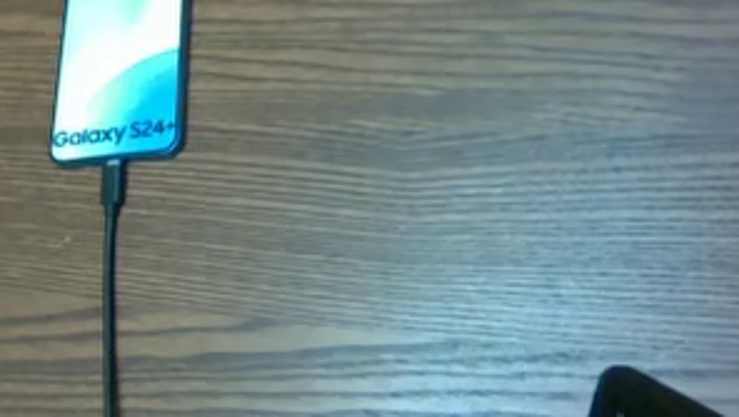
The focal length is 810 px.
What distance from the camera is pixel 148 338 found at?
373 millimetres

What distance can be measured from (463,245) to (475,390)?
58mm

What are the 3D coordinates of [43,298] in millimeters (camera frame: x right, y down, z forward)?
(-161, 46, 388)

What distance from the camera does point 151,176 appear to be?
39.6 centimetres

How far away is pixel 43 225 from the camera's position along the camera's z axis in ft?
1.312

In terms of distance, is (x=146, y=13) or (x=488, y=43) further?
(x=146, y=13)

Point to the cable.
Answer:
[111, 338]

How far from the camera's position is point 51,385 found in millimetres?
376

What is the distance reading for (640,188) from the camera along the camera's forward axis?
1.164 feet

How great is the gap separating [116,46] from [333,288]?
0.175 metres

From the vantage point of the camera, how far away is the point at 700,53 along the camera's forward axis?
36.6cm

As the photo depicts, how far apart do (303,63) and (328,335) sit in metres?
0.132

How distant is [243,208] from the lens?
0.383m

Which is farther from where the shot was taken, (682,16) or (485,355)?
(682,16)

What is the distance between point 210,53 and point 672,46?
21.1 centimetres

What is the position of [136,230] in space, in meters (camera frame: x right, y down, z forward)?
(-0.115, 0.012, 0.390)

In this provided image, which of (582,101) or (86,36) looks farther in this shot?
(86,36)

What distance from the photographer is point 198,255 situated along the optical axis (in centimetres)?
38.0
